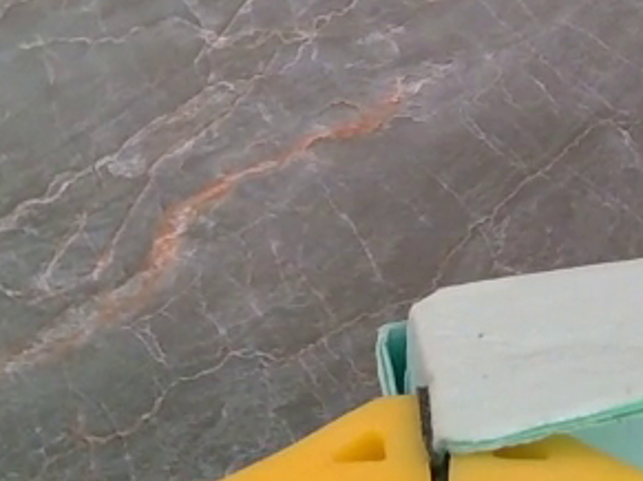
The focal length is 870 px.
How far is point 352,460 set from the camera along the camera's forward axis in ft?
0.268

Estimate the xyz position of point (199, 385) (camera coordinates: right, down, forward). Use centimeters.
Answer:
(-2.8, 3.4, 21.8)

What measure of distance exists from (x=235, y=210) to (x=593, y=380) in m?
0.159

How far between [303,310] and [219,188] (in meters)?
0.043

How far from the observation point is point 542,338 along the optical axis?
0.097 metres

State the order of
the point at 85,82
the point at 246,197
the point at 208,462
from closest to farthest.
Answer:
the point at 208,462, the point at 246,197, the point at 85,82

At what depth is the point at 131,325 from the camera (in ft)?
0.743

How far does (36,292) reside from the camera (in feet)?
0.765

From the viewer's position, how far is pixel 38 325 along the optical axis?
229mm

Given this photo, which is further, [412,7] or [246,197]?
[412,7]

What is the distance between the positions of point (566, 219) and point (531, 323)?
5.24 inches

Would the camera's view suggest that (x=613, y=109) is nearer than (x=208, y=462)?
No

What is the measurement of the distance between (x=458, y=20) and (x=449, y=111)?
3.3 centimetres

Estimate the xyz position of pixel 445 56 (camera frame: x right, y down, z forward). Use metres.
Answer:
(0.037, -0.055, 0.252)

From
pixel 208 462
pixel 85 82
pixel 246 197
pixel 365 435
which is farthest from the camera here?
pixel 85 82

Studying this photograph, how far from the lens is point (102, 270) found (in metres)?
0.234

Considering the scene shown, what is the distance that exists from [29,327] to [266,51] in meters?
0.100

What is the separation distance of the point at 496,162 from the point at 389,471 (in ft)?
0.552

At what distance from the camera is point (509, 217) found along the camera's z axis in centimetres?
22.8

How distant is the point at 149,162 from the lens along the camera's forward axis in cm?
24.7

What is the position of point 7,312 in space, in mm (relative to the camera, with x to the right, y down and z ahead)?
(-78, 17, 232)

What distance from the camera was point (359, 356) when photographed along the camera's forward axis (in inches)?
8.54

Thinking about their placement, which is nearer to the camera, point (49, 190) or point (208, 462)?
point (208, 462)
